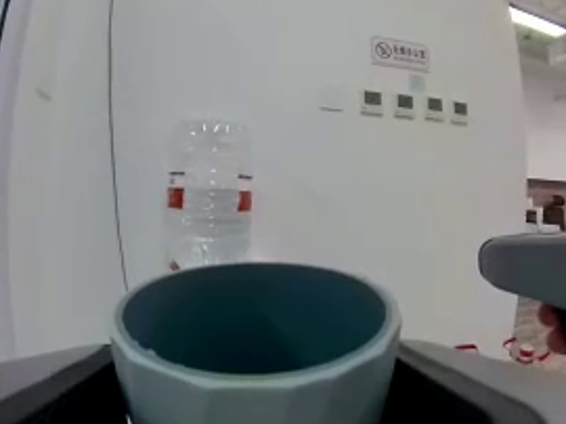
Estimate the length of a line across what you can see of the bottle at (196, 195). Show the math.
True span ≈ 23.3 cm
Opposite edges: (166, 195), (250, 195)
Span in the image = 250 - 166 = 84 px
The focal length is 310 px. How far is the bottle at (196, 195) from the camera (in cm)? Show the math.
Distance = focal length · true span / span in the image = 310 · 23.3 / 84 = 86.0 cm
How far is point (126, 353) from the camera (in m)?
0.061
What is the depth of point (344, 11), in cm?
114.6
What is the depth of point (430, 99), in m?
1.173
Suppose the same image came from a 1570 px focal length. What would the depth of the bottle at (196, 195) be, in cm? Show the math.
Distance = focal length · true span / span in the image = 1570 · 23.3 / 84 = 435.5 cm
